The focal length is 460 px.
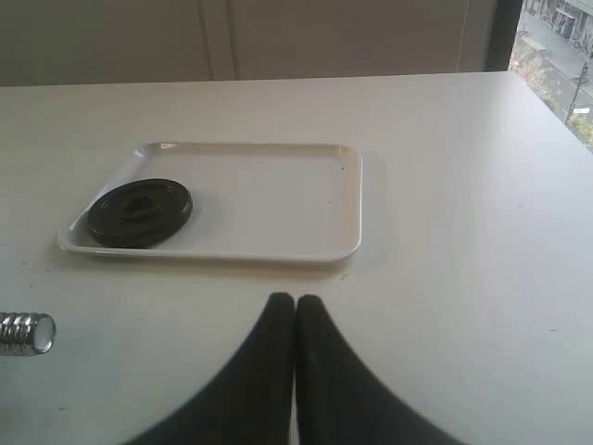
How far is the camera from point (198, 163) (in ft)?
1.721

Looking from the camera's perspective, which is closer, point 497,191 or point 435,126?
point 497,191

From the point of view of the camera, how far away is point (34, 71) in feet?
2.470

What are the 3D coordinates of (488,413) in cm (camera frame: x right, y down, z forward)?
(11.2, 12.3, 26.8)

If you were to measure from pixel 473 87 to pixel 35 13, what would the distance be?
65.9cm

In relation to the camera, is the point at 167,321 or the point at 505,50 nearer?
the point at 167,321

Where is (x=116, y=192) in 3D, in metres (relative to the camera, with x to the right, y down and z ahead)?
(-0.176, -0.010, 0.450)

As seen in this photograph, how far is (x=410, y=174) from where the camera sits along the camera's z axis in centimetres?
47.7

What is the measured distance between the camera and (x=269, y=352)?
85mm

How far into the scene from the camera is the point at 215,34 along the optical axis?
714 mm

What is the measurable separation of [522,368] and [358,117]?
37.9 cm

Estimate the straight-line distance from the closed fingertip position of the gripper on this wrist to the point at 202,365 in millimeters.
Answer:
213

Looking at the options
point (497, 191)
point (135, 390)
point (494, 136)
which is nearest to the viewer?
point (135, 390)

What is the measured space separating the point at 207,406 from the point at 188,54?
0.733m

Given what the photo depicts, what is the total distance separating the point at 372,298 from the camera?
34.6cm

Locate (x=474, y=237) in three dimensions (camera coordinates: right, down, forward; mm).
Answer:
(153, 30, 391)

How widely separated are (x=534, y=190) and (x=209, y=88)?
486mm

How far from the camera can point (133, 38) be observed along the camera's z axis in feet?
2.358

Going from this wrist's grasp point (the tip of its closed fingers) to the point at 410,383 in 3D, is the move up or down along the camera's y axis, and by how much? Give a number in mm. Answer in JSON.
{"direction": "down", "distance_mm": 81}

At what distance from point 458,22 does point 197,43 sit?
402 mm

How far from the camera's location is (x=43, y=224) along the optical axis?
0.453 m

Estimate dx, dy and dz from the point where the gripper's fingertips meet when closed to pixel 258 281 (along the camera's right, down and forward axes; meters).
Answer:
(-0.030, 0.032, 0.248)

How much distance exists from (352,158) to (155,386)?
12.09 inches

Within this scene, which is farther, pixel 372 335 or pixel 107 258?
pixel 107 258

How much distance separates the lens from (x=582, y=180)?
44.6cm

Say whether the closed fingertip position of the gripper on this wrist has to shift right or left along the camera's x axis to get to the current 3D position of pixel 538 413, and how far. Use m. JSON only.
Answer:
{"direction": "right", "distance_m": 0.141}

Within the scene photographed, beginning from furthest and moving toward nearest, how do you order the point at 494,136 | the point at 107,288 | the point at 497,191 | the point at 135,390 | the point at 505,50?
the point at 505,50 > the point at 494,136 > the point at 497,191 > the point at 107,288 > the point at 135,390
